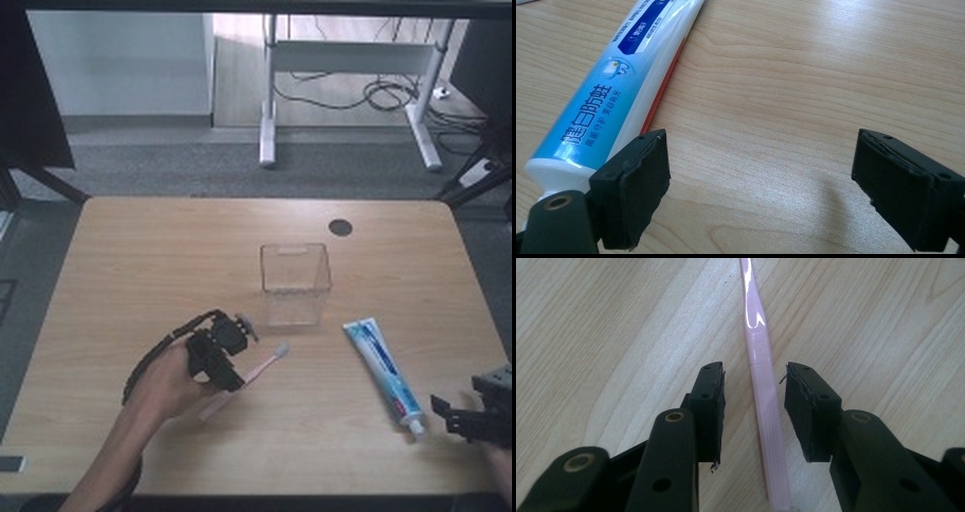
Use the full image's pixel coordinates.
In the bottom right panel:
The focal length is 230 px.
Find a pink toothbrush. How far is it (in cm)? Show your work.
Pixel: (763, 380)
Edges: (753, 385), (775, 382)
Apparent size = √((775 − 753)² + (385 − 382)²) = 22 px
Real size ≈ 1.3 cm
Depth = focal length × real size ÷ apparent size = 230 × 1.3 ÷ 22 = 13.6 cm
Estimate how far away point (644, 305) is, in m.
0.128
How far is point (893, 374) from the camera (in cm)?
13.8
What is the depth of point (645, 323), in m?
0.128
